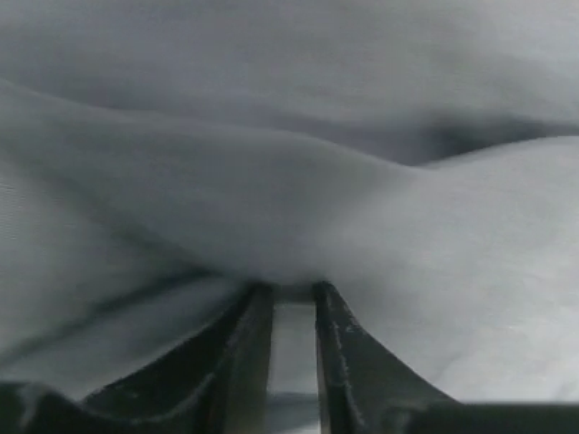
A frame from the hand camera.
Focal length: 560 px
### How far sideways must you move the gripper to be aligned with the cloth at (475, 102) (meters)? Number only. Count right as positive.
0.049

